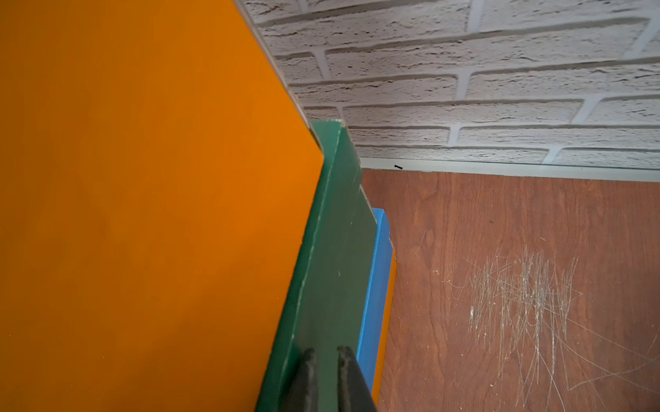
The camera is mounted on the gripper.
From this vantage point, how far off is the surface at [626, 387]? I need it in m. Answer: 0.295 metres
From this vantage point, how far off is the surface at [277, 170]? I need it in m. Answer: 0.080 metres
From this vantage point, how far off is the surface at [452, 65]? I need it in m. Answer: 0.307 metres
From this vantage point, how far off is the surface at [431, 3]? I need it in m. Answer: 0.254 metres
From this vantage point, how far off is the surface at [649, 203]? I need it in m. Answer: 0.346 metres
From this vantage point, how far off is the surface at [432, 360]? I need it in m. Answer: 0.360 metres
